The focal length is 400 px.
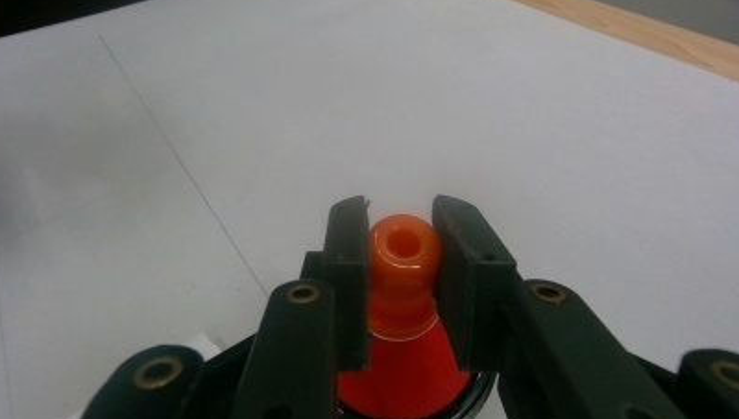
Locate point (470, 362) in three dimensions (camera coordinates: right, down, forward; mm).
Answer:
(19, 29, 75)

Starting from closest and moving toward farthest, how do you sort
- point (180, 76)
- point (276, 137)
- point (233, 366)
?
1. point (233, 366)
2. point (276, 137)
3. point (180, 76)

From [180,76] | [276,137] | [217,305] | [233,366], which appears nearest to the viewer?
[233,366]

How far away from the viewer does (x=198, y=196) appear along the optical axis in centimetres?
19.9

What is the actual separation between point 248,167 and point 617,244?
0.585ft

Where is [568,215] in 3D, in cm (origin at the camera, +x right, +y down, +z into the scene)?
(8.9, 0.2, 18.1)

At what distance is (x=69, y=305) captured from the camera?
161mm

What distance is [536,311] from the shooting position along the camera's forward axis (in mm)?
63

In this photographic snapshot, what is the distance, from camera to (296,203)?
0.19 metres

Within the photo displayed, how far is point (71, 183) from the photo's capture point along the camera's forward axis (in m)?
0.21

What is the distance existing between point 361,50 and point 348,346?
0.837ft

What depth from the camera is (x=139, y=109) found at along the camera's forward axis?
0.822ft

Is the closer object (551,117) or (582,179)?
(582,179)

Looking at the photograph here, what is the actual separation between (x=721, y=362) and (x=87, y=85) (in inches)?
13.39

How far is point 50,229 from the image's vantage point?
188mm

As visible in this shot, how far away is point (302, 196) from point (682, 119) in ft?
0.70

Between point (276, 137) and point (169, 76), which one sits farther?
point (169, 76)

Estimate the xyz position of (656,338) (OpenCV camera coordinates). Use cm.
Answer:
(10.1, 4.6, 14.2)

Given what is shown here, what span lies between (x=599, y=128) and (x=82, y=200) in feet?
0.91

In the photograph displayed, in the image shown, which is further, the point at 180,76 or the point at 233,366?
the point at 180,76

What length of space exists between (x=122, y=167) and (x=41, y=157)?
5.2 cm

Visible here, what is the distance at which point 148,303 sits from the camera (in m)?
0.16

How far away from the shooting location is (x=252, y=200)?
196 millimetres
